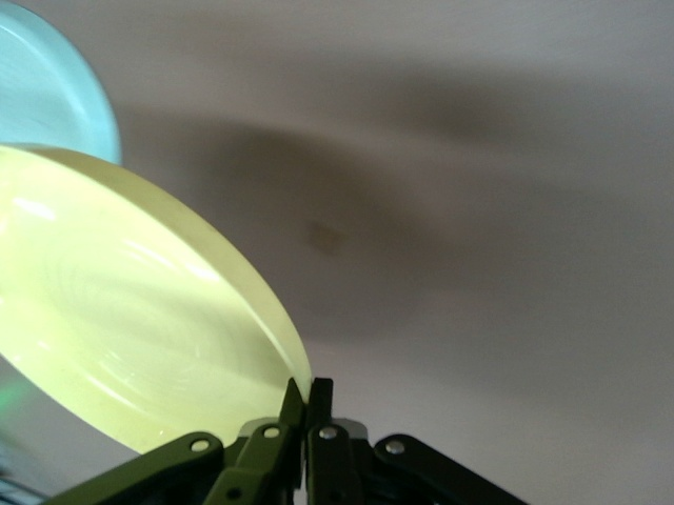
> Depth of the yellow plate near 127,316 from the viewer?
~182 millimetres
> Say how far the surface at 372,56 is from the surface at 634,82.
~146 millimetres
> Tell me the distance from the viewpoint to the surface at 175,371.
~195 millimetres
